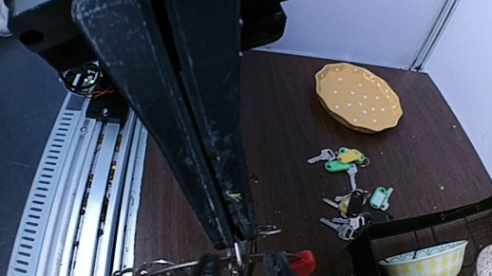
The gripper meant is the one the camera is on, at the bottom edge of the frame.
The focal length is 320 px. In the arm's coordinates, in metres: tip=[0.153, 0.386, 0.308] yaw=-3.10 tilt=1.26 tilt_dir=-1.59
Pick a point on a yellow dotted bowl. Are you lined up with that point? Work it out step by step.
Yellow dotted bowl: at (424, 273)
Where the gripper would land if lowered straight down: (242, 266)
Offset right in the image ≈ 0.245 m
Offset up in the image ≈ 0.042 m, after correcting for the viewing angle (in raw pixels, the point is below the landing spot)
Image right, in the arm's axes = (cos(yaw), sin(yaw)) = (cos(-3.10), sin(-3.10)) = (-0.999, -0.042)
Image up, in the arm's axes = (-sin(yaw), cos(yaw)) = (0.042, -0.999)
Move = offset right × image right + offset up × image up = 0.245 × (-0.999, -0.042) + 0.042 × (0.042, -0.999) = (-0.243, -0.052) m
Target = tip + move = (0.153, 0.386) + (-0.243, -0.052) = (-0.090, 0.334) m
Length of the move = √((-0.243)² + (-0.052)²) = 0.249 m
Lined up (within 0.02 m)? 0.249 ≥ 0.02, so no
